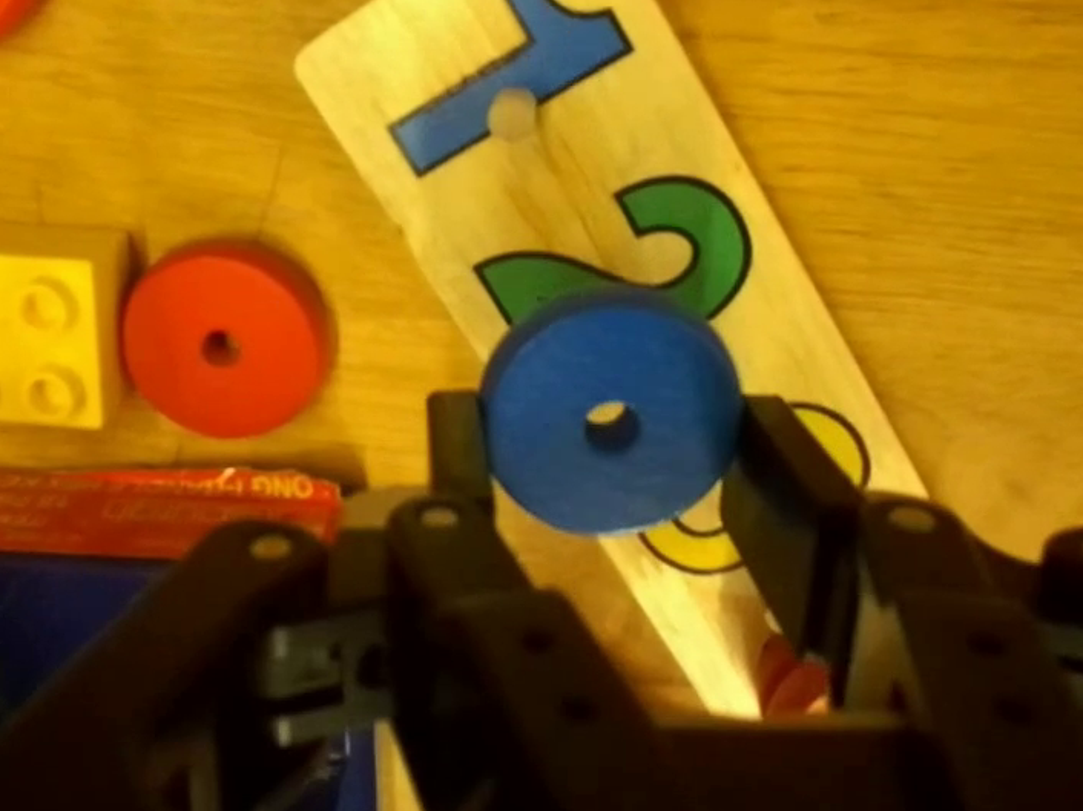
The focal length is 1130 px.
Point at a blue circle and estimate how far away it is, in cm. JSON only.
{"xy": [609, 476], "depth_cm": 15.7}
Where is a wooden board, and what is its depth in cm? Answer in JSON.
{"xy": [617, 195], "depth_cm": 18.4}
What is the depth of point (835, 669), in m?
0.13
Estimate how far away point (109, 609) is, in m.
0.19
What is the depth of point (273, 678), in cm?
11.3
